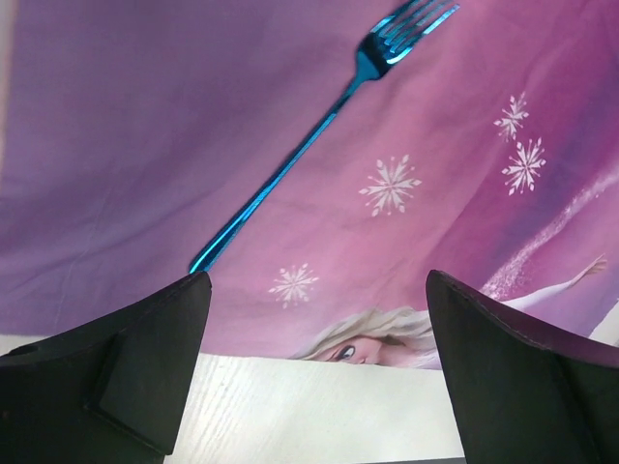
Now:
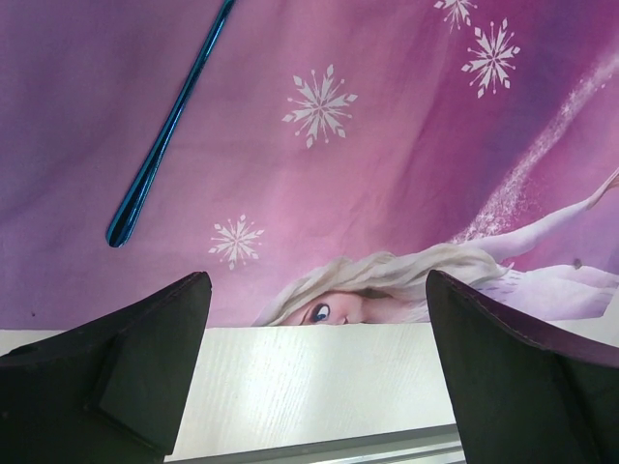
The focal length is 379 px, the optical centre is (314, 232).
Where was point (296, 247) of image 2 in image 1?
[340, 295]
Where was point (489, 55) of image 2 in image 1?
[524, 164]
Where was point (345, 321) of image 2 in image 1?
[363, 361]
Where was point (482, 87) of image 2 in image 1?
[513, 187]
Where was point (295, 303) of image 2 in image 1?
[329, 342]
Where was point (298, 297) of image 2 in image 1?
[333, 337]
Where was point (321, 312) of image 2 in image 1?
[347, 353]
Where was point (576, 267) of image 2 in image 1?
hidden
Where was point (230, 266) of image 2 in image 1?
[284, 305]
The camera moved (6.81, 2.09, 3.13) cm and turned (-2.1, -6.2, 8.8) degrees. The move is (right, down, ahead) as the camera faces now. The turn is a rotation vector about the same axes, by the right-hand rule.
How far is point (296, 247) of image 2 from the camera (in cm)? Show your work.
Same point in image 1: (340, 295)
Lens distortion: small
Corrected for the turn = (340, 295) rotated by (2.1, 6.2, -8.8) degrees = (390, 274)
Parallax in x = 390 - 296 = 94 px
Pixels from centre = 390 - 314 = 76 px
Depth = (focal length · move right - pixels from centre · move ahead) / parallax = (379 · 6.81 - 76 · 3.13) / 94 = (2580.99 - 237.88) / 94 = 2343.11 / 94 = 24.9 cm
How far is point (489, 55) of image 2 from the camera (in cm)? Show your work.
Same point in image 1: (524, 164)
Lens distortion: small
Corrected for the turn = (524, 164) rotated by (2.1, 6.2, -8.8) degrees = (568, 107)
Parallax in x = 568 - 489 = 79 px
Pixels from centre = 568 - 314 = 254 px
Depth = (focal length · move right - pixels from centre · move ahead) / parallax = (379 · 6.81 - 254 · 3.13) / 79 = (2580.99 - 795.02) / 79 = 1785.97 / 79 = 22.6 cm
